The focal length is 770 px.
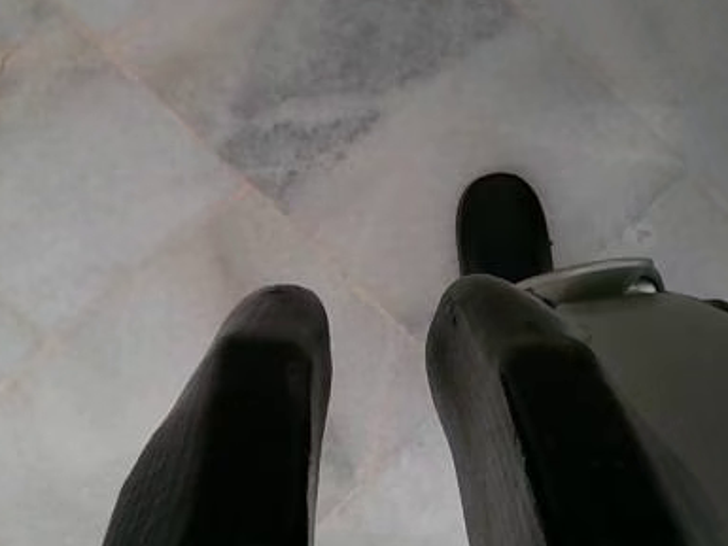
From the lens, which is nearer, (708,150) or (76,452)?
(708,150)

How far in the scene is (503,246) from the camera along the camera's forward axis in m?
0.623

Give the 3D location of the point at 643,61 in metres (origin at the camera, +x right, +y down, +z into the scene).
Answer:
(0.224, -0.170, 0.626)

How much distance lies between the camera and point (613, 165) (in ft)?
2.083

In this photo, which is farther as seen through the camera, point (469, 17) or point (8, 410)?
point (8, 410)

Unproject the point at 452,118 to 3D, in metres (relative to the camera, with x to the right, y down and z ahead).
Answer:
(0.073, -0.128, 0.642)

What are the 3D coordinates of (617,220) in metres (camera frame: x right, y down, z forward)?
(0.206, -0.043, 0.639)

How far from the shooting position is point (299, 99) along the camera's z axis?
2.138ft

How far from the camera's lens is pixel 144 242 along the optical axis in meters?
0.677

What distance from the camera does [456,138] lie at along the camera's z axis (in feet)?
2.110

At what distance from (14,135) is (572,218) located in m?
0.497

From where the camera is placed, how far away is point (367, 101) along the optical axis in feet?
2.121

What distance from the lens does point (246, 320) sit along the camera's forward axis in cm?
9.2

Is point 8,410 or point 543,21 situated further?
point 8,410

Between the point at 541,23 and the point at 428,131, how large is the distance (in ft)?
0.412

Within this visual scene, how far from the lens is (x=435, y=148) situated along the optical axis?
645 millimetres

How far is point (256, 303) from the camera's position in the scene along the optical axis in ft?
0.327

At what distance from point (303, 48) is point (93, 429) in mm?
392

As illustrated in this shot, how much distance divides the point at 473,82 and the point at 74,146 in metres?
0.354

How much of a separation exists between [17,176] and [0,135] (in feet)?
0.135

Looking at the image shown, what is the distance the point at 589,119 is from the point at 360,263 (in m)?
0.222
